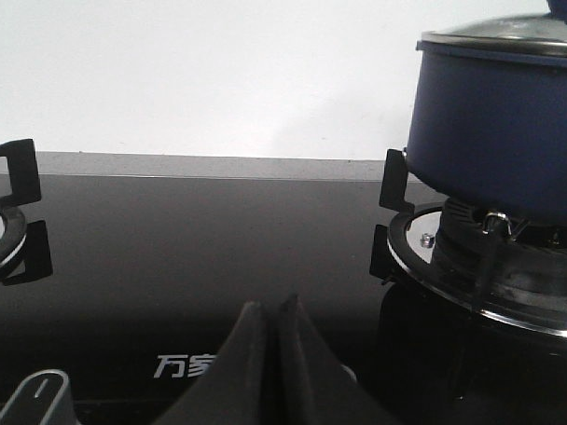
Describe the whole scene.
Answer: A glossy black gas hob stands in front of a plain white wall. A dark blue pot with a lid sits on the burner at the right, and part of another burner shows at the left edge. White Chinese characters are printed on the front of the hob, and dark gripper fingers reach in from the bottom.
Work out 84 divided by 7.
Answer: 12
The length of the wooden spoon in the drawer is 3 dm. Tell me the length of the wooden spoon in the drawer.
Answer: The wooden spoon in the drawer is 3 dm long.
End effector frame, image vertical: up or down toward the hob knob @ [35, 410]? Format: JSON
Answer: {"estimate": "down"}
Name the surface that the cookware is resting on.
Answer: A black gas hob
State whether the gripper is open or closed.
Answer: The gripper looks closed, with its fingers together.
